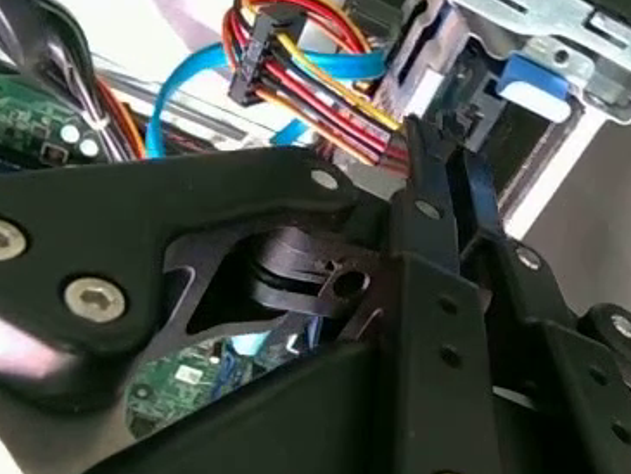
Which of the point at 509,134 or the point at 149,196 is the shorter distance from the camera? the point at 149,196
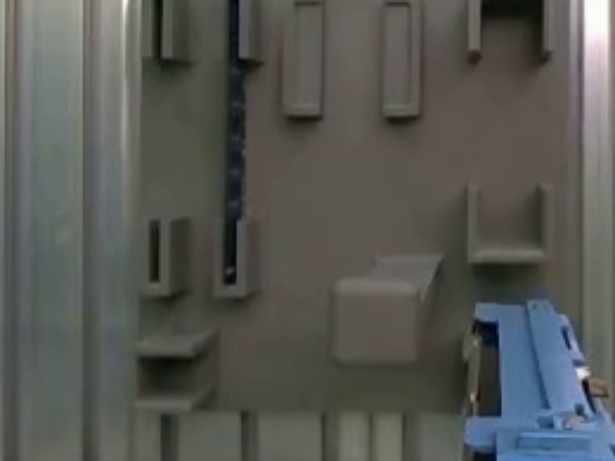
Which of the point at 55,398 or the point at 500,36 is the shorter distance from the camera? the point at 500,36
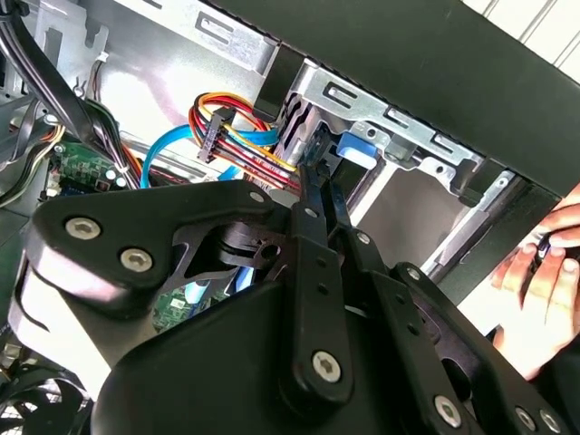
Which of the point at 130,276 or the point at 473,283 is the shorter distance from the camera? the point at 130,276
